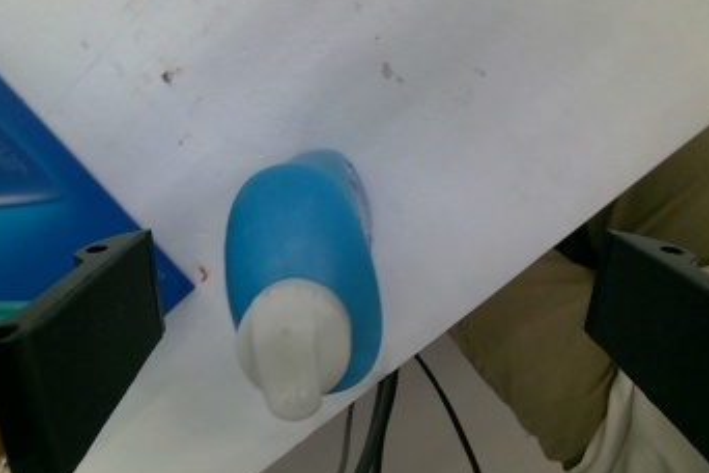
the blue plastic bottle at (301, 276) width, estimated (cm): 4.9
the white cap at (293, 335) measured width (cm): 3.2
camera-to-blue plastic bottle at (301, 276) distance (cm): 13.8
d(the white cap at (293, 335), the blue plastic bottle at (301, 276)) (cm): 2.3
